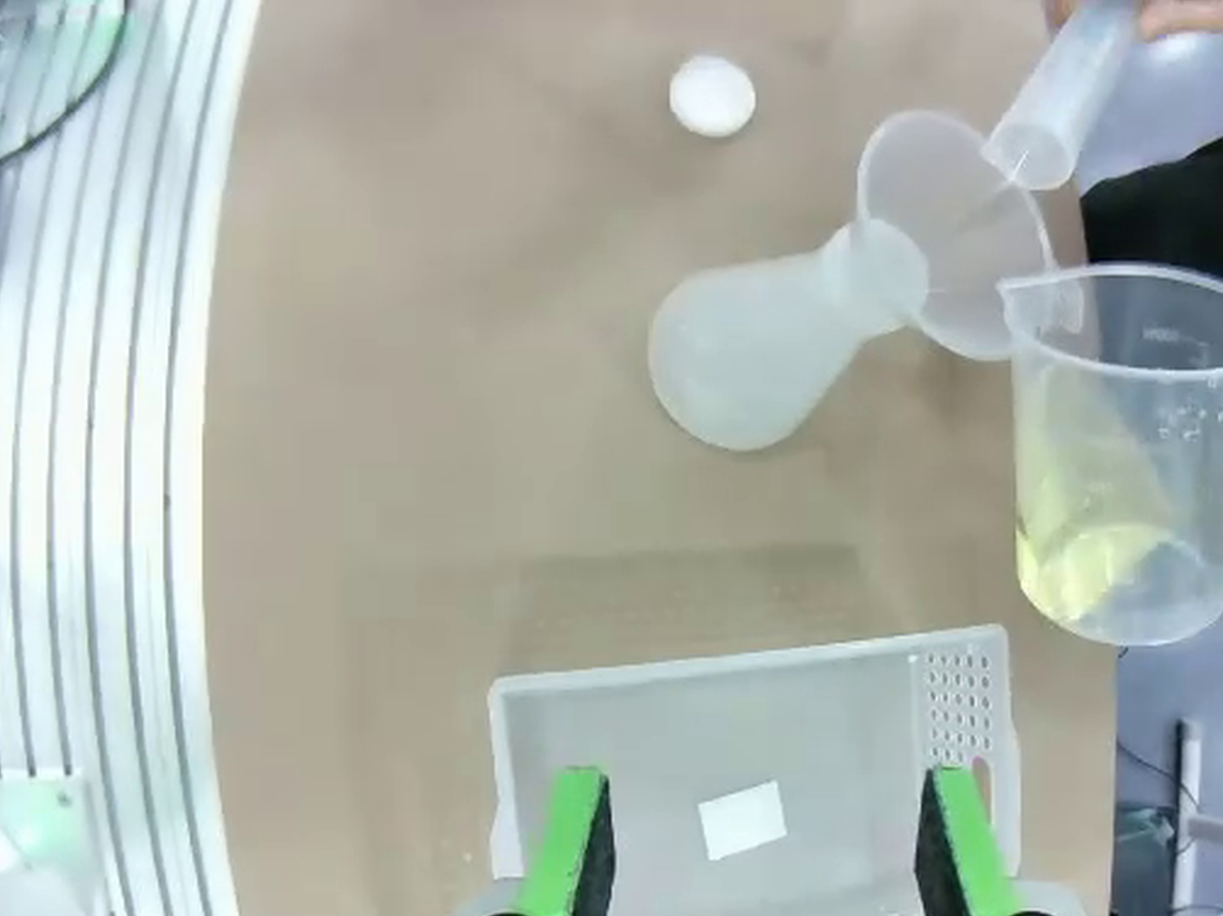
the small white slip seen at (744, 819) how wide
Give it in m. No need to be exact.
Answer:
0.05 meters
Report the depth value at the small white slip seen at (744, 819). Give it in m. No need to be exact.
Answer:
0.50 meters
